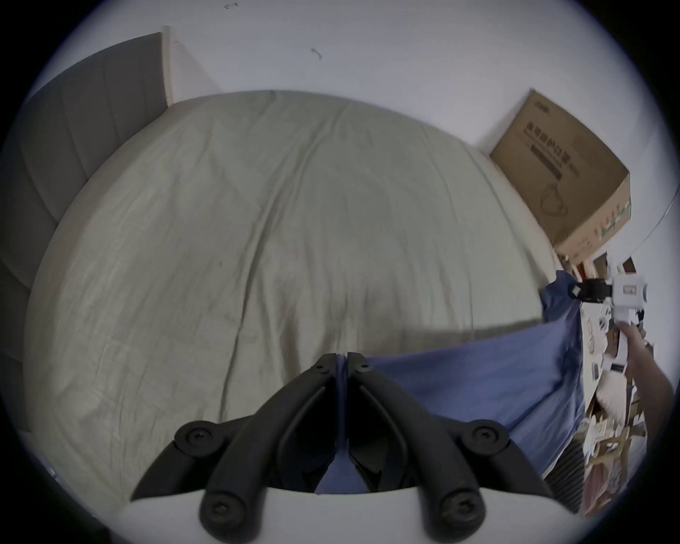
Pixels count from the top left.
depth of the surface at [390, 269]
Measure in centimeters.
21.9cm
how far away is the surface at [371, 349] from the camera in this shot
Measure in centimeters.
17.2cm
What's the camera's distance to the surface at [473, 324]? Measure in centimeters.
21.1cm
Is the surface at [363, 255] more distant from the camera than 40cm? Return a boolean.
false
